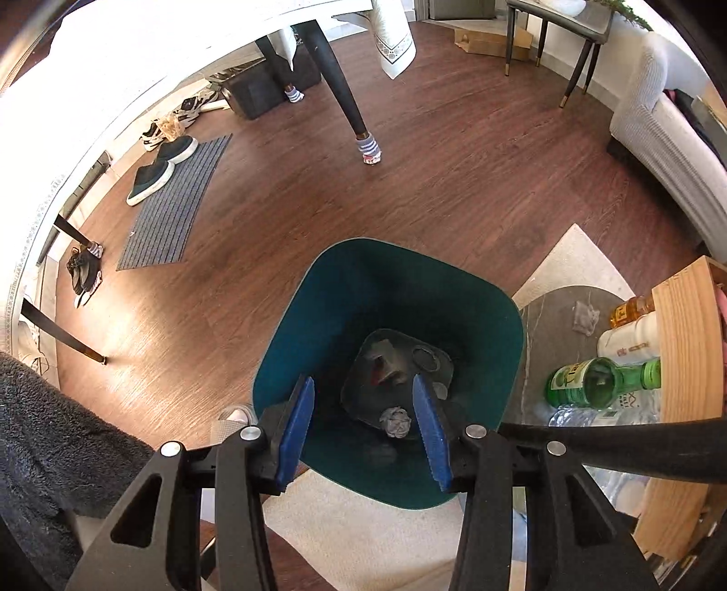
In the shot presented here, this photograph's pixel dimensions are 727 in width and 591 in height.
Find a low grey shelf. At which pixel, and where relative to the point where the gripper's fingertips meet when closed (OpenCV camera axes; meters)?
(545, 313), offset (0.283, -0.026, 0.238)

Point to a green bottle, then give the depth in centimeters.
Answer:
(590, 378), 23.2 centimeters

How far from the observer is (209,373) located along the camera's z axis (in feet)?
1.823

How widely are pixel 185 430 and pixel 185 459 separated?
640mm

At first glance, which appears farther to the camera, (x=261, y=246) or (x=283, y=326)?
(x=261, y=246)

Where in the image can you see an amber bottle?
(629, 310)

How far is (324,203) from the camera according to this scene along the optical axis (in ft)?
2.132

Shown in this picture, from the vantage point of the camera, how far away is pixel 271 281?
1.977 feet

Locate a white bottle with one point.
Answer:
(632, 346)

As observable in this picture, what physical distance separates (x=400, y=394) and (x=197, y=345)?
1.569ft

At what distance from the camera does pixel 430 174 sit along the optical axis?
2.096 ft

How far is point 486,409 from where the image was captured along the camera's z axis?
244mm

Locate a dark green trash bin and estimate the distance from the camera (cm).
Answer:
(481,310), 28.3 cm

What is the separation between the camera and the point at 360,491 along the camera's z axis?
0.640 ft

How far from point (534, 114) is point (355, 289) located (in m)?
0.992

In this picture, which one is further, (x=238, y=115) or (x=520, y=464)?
(x=238, y=115)

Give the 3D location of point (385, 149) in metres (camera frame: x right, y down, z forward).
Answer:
(0.063, -0.435, 0.686)

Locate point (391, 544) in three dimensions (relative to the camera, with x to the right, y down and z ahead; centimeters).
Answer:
(5.6, 46.0, 39.2)

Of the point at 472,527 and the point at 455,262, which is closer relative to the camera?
the point at 472,527

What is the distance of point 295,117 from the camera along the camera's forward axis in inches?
31.76

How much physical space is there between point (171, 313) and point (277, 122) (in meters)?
0.735

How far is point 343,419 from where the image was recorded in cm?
45.6
